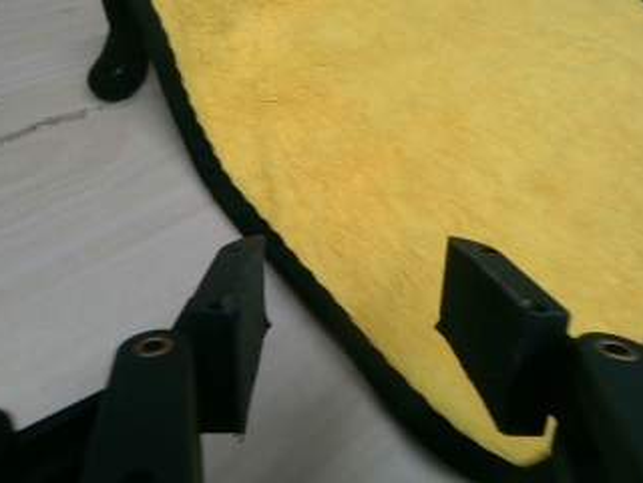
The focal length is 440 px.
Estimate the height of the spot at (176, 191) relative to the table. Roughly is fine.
roughly 0 millimetres
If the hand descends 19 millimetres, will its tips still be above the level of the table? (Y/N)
Y
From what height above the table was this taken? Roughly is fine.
roughly 142 millimetres
